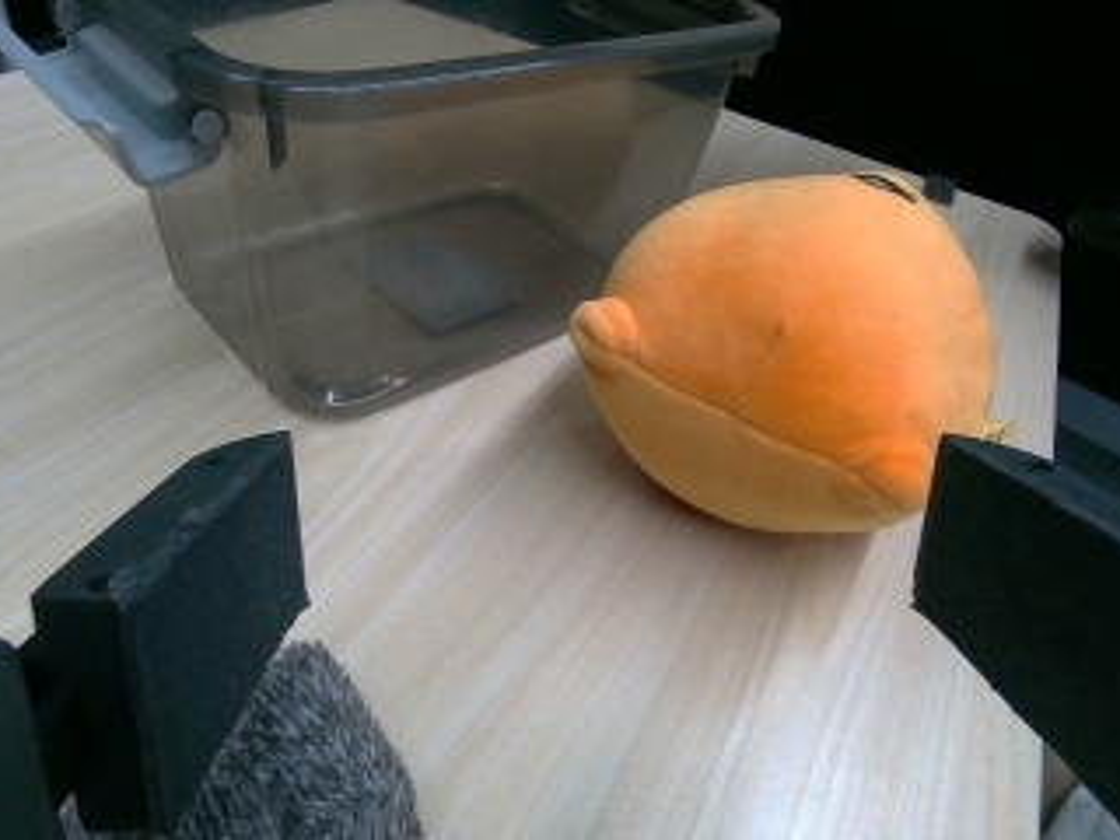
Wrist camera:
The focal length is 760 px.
**Question:** Is it wrong to say the latch isn't to the left of the toy?
**Answer:** yes

**Question:** To switch this shot from landscape to portrait, suppose you rotate it a quarter turn to the right, clockwise. Would the latch then sit below or above the toy?
**Answer:** above

**Question:** Would a line sliding down from the top of the photo reach the latch before the toy?
**Answer:** yes

